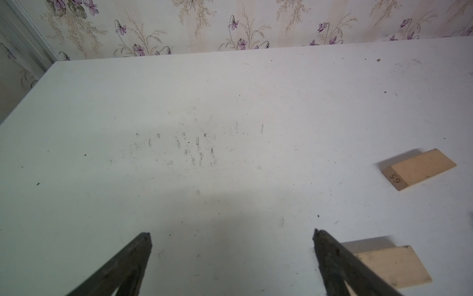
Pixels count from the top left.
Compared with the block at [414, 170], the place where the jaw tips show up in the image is lower.
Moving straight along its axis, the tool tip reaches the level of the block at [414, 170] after 9 centimeters.
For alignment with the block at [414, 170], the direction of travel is right.
